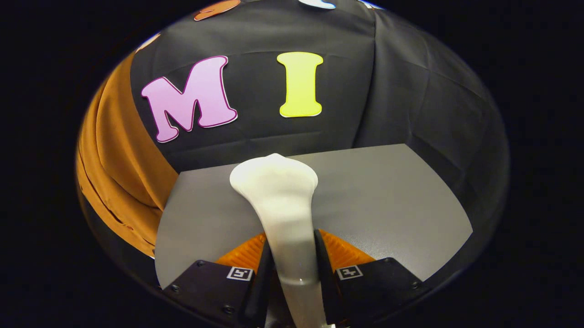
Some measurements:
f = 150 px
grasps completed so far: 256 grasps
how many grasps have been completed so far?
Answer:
256 grasps
Compare the spot at pixel (x=385, y=188) with the spot at pixel (x=228, y=93): which one is closer to the camera?
Answer:
spot at pixel (x=385, y=188)
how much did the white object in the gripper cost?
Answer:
i can't tell its price from the photo.
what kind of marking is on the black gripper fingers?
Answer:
each one has a small black and white square marker on it.
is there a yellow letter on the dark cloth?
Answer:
yes, there's a yellow letter i on it.
Along the viewing direction, how far away is the spot at pixel (x=399, y=248) (meters)? Leave out the unit.
Answer:
0.126
